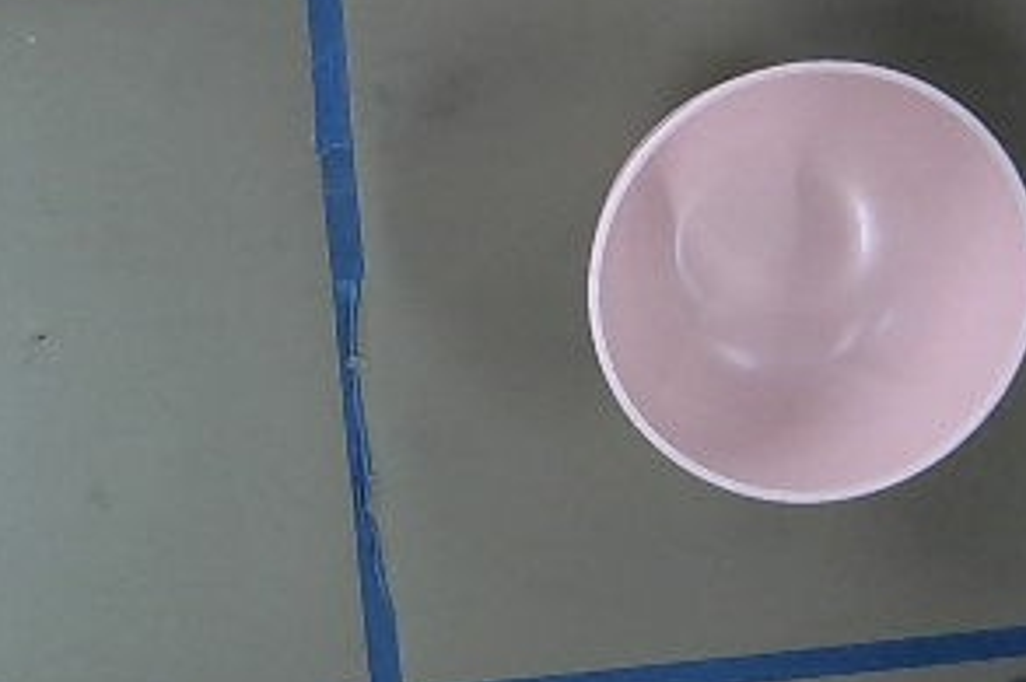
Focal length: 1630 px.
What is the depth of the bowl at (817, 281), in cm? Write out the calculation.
True span ≈ 11.8 cm
Edges: (815, 64), (815, 501)
Span in pixels = 501 - 64 = 437 px
Depth = focal length × true span / span in pixels = 1630 × 11.8 / 437 = 44.0 cm
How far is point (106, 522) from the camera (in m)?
0.490
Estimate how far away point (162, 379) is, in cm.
48.3
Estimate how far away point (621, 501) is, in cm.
49.4
